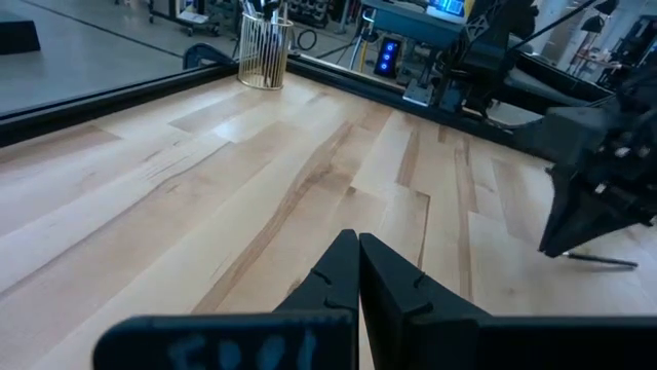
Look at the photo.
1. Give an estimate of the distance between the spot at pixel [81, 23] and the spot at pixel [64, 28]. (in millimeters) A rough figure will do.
293 mm
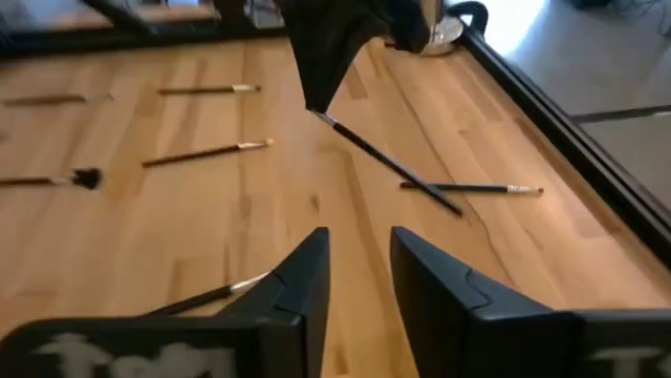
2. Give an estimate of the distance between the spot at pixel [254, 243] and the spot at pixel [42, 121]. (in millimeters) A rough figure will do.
347 mm
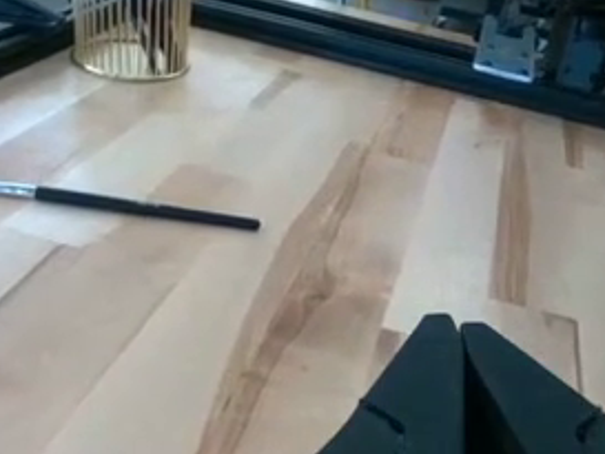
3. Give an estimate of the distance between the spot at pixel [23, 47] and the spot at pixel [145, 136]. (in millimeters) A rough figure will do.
123 mm
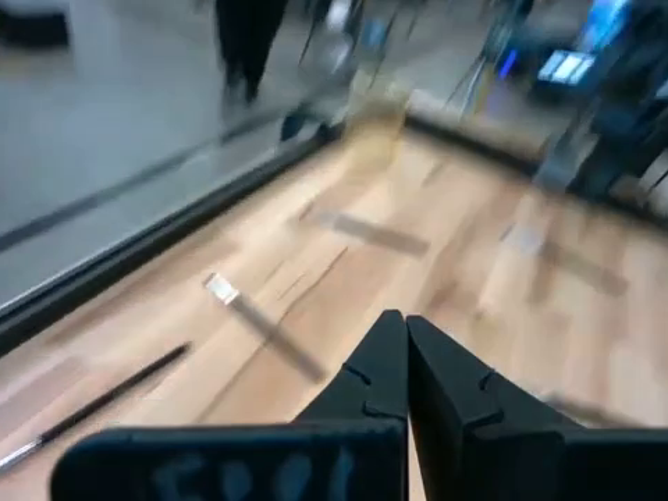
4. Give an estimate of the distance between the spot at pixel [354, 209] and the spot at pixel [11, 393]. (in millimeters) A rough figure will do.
311 mm
